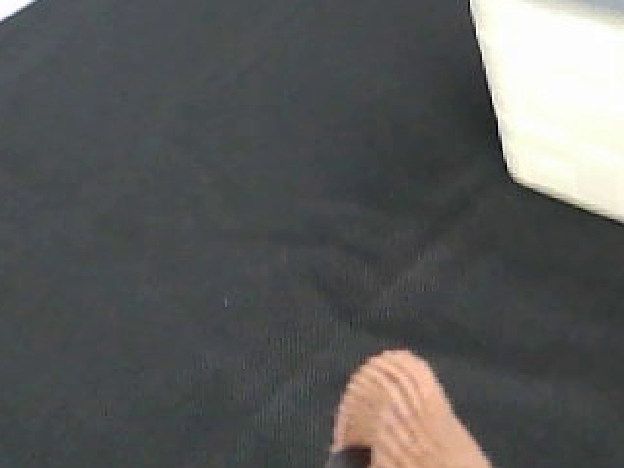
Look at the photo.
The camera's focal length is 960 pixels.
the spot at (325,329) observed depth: 26.7 in
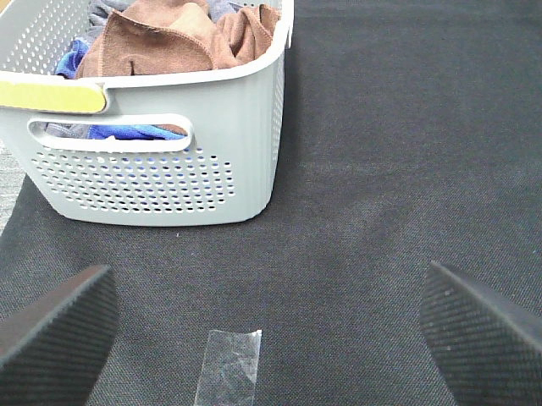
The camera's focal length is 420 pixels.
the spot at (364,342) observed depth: 13.7 in
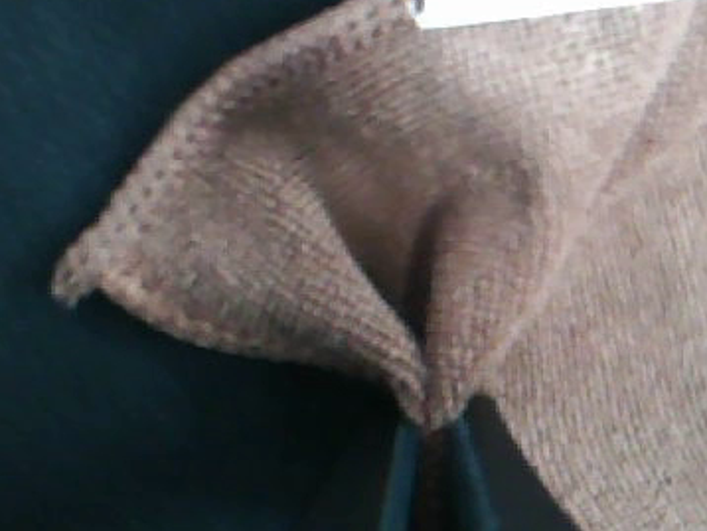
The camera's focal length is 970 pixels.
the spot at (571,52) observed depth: 4.5 in
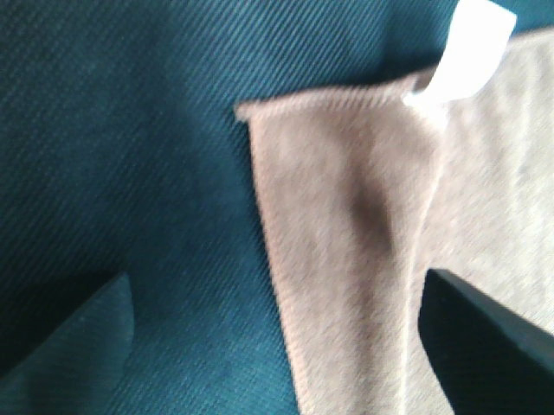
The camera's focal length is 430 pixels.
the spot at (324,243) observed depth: 5.5 in
